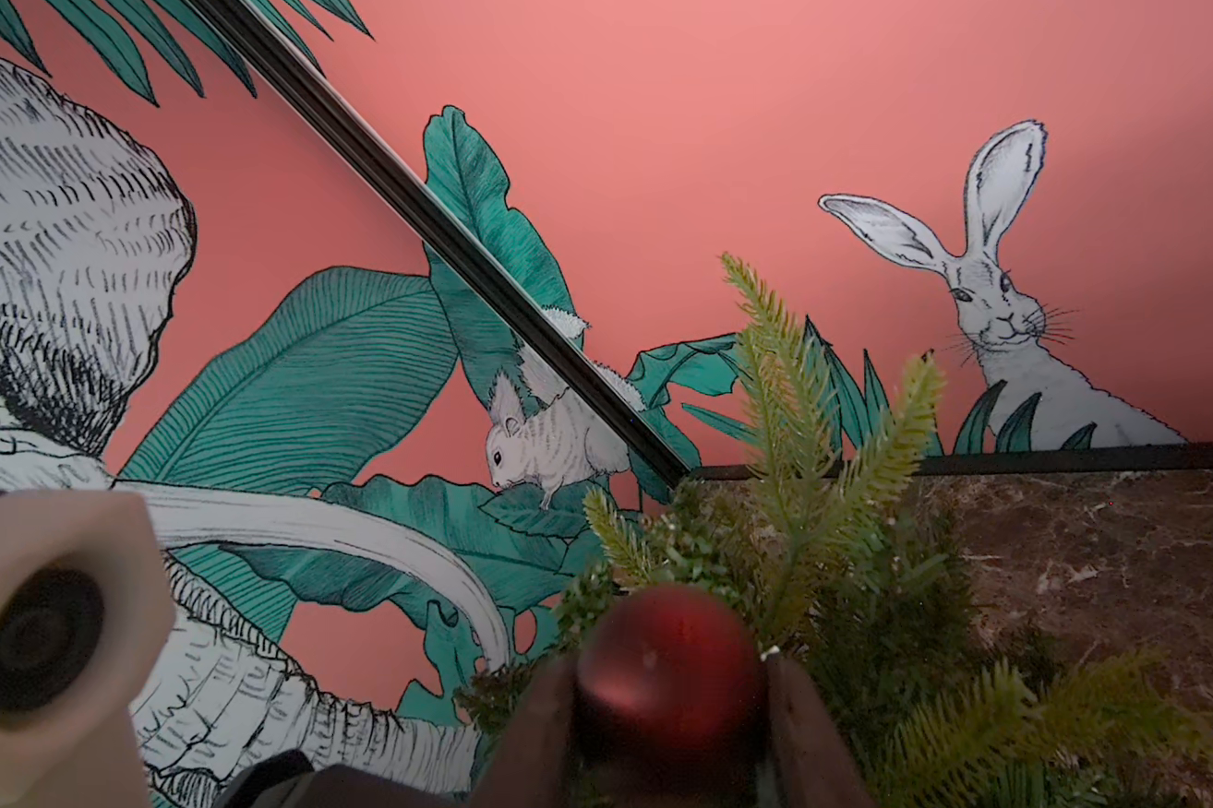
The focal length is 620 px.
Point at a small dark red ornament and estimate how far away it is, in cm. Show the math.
Position in the image: (668, 671)
Endpoints: (578, 703), (765, 703)
Apparent size = 765 - 578 = 187 px
Real size ~ 2.5 cm
Distance from the camera = focal length * real size / apparent size = 620 * 2.5 / 187 = 8.3 cm
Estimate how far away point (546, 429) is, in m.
0.826
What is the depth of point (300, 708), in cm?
60.7
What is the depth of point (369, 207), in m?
0.728
